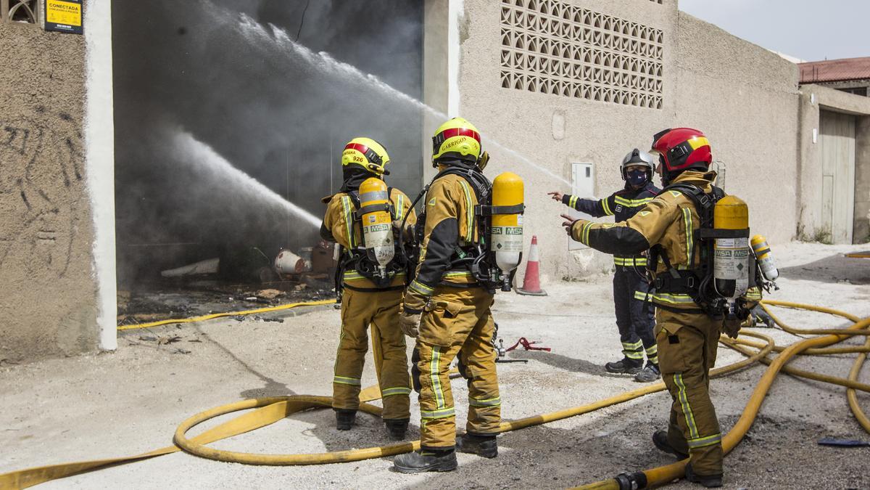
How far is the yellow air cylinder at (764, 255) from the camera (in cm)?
469.1
